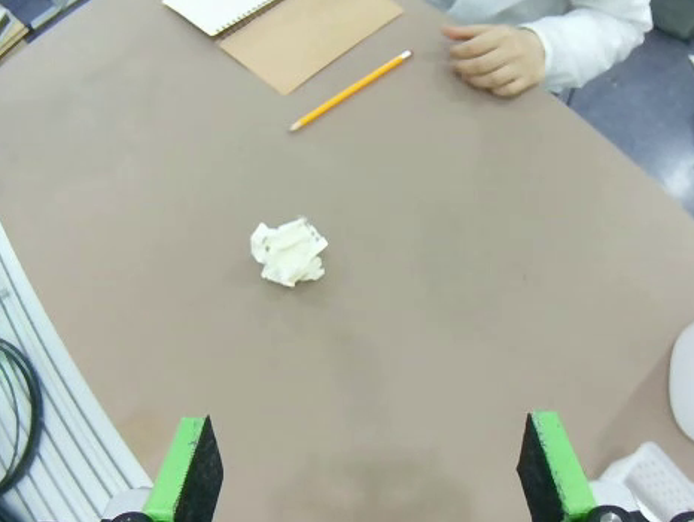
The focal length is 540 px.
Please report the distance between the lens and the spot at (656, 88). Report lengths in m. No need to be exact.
1.73 meters
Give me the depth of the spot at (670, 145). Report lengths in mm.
1628 millimeters
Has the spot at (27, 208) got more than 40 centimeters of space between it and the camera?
yes
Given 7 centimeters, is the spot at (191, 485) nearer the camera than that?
no
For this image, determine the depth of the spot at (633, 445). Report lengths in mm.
435 millimeters
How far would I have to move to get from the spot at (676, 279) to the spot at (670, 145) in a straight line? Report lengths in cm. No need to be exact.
144 centimeters
